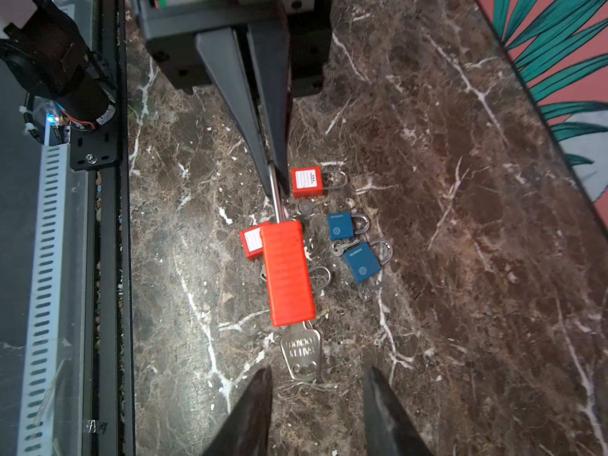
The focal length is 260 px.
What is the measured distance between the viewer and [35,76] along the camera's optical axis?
1.097ft

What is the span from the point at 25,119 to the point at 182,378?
0.460 m

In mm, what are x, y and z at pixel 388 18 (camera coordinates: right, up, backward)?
(171, 395, -521)

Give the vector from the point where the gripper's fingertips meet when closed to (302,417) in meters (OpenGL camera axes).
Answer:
(-0.005, -0.167, -0.221)

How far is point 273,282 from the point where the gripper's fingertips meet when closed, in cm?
4.4

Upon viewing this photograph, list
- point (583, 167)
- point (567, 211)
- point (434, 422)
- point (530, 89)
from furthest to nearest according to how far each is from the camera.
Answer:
point (530, 89) > point (583, 167) > point (567, 211) > point (434, 422)

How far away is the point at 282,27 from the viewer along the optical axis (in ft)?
0.438

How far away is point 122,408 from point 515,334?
524 millimetres

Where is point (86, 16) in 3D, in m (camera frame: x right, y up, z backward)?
(-0.412, 0.377, -0.518)

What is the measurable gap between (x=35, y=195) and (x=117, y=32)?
12.76 inches

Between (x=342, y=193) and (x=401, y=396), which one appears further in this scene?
(x=342, y=193)

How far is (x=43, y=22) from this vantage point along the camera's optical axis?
31.9cm

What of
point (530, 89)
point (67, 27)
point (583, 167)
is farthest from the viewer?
point (530, 89)

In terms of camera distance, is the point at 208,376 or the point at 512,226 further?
the point at 512,226

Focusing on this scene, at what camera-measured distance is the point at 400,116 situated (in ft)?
1.475

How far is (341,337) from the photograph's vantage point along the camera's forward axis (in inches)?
13.42

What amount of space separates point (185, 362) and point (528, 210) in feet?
1.795

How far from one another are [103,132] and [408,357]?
1.834 feet

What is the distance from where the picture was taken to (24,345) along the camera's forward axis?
0.342 meters

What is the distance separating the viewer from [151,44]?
0.132 meters

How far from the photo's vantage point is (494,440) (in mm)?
302

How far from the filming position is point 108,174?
0.418 meters

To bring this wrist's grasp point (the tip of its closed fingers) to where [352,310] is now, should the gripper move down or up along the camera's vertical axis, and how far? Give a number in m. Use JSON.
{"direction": "down", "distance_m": 0.055}

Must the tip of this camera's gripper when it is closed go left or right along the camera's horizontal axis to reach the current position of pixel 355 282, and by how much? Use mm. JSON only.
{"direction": "right", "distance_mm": 70}

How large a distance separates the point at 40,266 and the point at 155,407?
0.809ft

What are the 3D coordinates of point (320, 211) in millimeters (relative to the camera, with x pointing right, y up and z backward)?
(27, 24, -397)

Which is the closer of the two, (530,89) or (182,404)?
(182,404)
